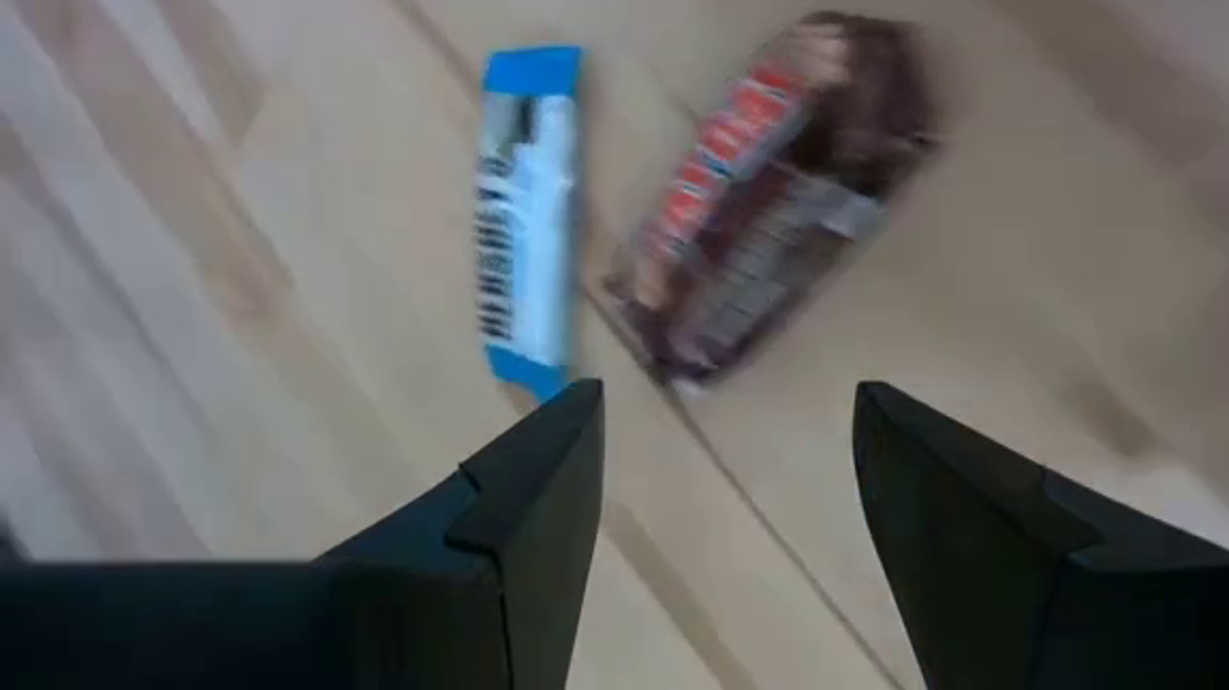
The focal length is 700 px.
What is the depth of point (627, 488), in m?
0.198
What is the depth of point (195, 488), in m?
0.288
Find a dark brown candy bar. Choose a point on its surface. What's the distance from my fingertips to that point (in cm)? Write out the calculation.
Where the fingertips would meet: at (747, 419), depth ≈ 10.9 cm
Dark brown candy bar: at (815, 142), depth ≈ 14.3 cm
Ahead = object depth − fingertip depth = 14.3 − 10.9 = 3.4 cm
Right of the fingertips ≈ 1.7 cm
Down from the fingertips ≈ -5.1 cm
Distance = √(ahead² + right² + down²) = √(3.4² + 1.7² + (-5.1)²) = 6.4 cm
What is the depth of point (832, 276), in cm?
16.4
